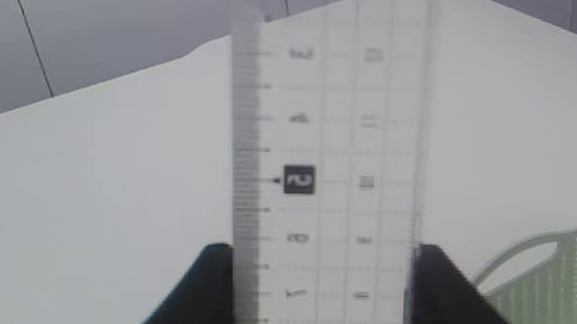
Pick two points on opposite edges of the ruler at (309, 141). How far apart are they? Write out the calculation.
True size ≈ 3.1 cm
Opposite edges: (233, 141), (422, 141)
Apparent size = 422 − 233 = 189 px
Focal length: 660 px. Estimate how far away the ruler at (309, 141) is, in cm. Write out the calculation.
Depth = focal length × true size / apparent size = 660 × 3.1 / 189 = 10.8 cm
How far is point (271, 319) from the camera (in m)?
0.116
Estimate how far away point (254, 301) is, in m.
0.116
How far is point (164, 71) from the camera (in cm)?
90.0
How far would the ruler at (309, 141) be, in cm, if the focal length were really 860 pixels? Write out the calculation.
Depth = focal length × true size / apparent size = 860 × 3.1 / 189 = 14.1 cm
